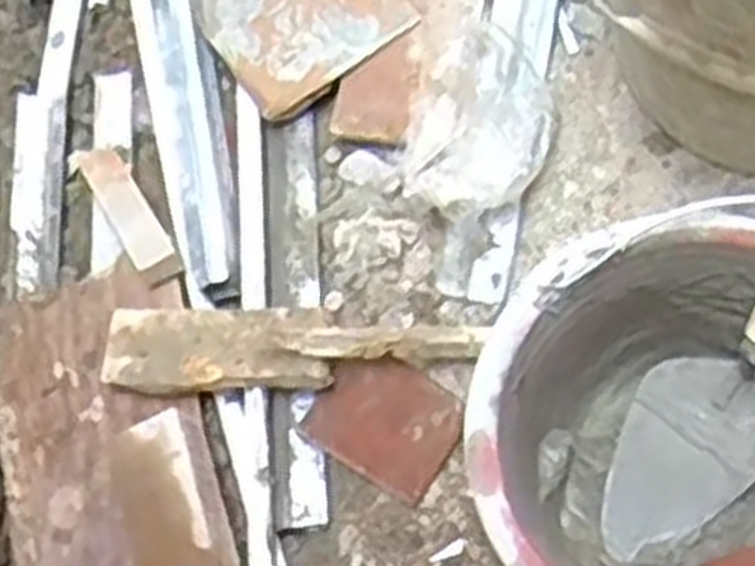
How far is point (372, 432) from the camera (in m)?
0.856
